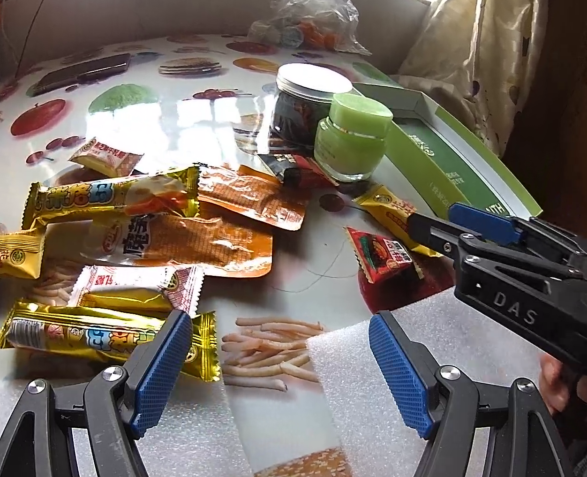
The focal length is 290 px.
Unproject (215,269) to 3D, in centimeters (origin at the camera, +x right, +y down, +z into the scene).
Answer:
(-4.4, 1.8, 15.8)

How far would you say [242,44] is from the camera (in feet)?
1.49

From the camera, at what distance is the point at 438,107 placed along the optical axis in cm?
34.5

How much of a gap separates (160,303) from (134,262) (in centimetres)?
4.0

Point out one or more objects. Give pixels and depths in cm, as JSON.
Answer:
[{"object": "gold wafer bar", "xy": [102, 337], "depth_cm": 10.5}]

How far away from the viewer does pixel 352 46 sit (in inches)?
18.47

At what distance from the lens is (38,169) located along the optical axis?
180 millimetres

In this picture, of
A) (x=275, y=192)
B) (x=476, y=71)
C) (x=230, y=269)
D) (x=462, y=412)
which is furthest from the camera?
(x=476, y=71)

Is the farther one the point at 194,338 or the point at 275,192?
the point at 275,192

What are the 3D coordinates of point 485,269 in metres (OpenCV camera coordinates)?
(0.078, 0.013, 0.099)

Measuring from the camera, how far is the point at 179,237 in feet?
0.54

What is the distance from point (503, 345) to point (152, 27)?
0.75 meters

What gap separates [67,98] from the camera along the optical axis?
0.26 m

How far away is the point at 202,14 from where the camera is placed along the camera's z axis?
0.46m

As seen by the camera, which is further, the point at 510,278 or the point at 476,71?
the point at 476,71

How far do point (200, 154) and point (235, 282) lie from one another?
0.399 feet

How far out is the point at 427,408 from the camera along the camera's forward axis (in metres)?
0.06

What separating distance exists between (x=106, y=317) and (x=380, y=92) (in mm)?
375
